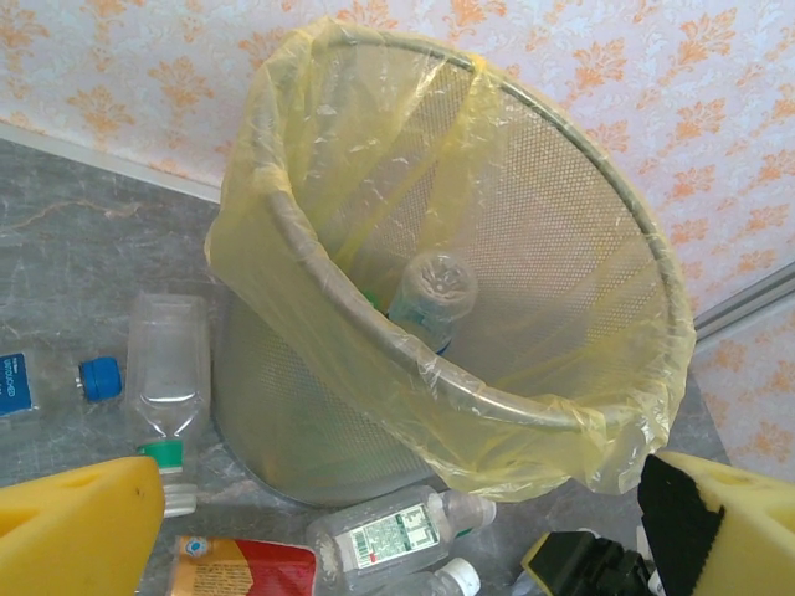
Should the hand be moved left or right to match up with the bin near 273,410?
left
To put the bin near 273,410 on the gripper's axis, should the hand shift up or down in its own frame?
down
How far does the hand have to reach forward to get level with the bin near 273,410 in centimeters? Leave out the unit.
18.1
